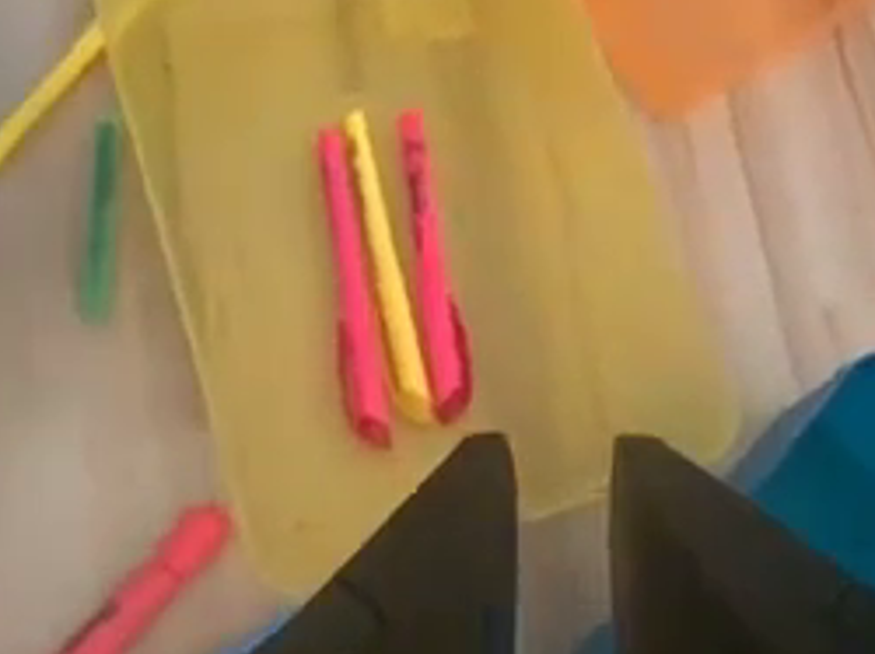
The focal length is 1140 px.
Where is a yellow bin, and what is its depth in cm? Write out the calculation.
Position in the image: (383, 5)
Edges: (174, 275), (636, 125)
Size in the image = √((636 − 174)² + (275 − 125)²) = 486 px
Physical size ≈ 19.7 cm
Depth = focal length × physical size ÷ size in the image = 1140 × 19.7 ÷ 486 = 46.2 cm
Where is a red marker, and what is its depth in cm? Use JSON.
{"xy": [197, 540], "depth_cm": 42.1}
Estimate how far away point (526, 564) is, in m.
0.459
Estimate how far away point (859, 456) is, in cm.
50.2
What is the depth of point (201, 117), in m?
0.480
